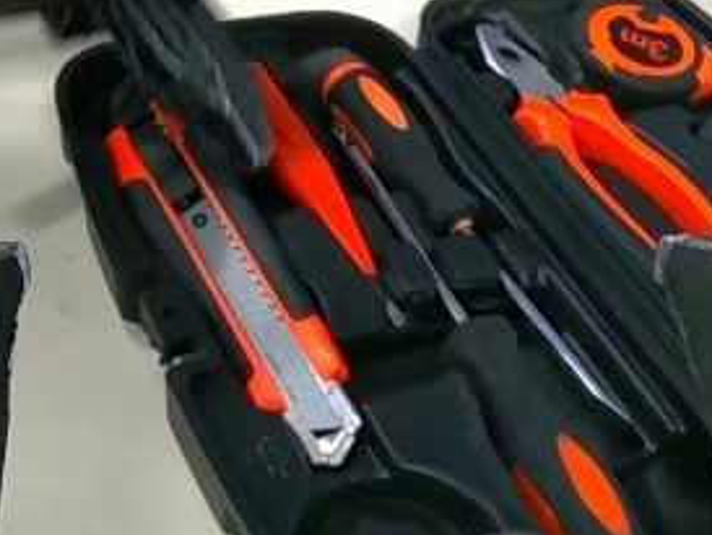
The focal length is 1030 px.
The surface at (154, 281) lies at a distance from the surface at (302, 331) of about five centimetres.
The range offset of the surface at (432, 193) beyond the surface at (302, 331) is five centimetres.
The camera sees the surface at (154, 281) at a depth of thirty centimetres.
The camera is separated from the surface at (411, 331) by thirty-one centimetres.
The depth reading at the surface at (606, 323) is thirty-two centimetres.
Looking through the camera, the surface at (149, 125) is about thirty-four centimetres away.
